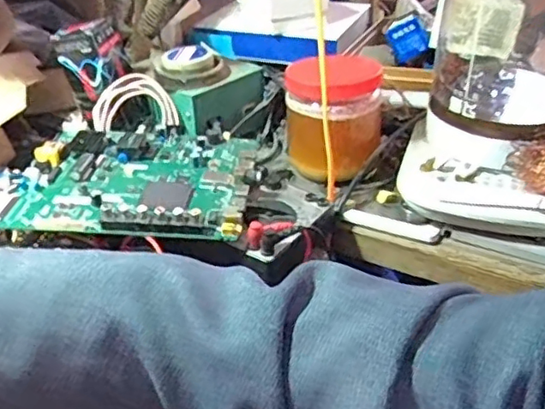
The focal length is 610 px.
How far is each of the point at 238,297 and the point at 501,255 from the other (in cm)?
30.3

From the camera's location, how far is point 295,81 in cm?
58.8

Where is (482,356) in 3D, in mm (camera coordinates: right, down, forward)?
(87, 63, 251)

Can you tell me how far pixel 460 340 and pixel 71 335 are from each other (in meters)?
0.184

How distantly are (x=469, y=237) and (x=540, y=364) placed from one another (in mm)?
299

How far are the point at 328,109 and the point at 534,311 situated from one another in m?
0.346

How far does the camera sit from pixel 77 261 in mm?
322

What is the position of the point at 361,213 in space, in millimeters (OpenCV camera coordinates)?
(82, 8, 567)

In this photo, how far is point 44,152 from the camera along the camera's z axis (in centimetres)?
56.1

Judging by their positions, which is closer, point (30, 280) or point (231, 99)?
point (30, 280)

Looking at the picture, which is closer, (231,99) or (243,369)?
(243,369)

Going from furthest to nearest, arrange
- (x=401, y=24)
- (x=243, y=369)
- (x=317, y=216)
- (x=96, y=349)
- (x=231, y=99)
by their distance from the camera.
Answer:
(x=401, y=24)
(x=231, y=99)
(x=317, y=216)
(x=96, y=349)
(x=243, y=369)

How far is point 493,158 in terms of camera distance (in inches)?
21.79

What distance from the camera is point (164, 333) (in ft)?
0.965

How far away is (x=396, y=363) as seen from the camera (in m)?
0.255

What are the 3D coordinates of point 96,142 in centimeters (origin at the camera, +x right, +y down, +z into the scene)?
(-16.7, -5.9, 59.2)

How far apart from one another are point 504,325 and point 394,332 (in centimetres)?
4.7

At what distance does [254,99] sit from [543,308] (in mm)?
493

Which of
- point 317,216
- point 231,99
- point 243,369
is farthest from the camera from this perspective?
point 231,99

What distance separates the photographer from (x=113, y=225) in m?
0.483

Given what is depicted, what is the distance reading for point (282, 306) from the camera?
0.941 ft

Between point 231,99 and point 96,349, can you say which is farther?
point 231,99

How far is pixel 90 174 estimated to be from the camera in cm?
55.3
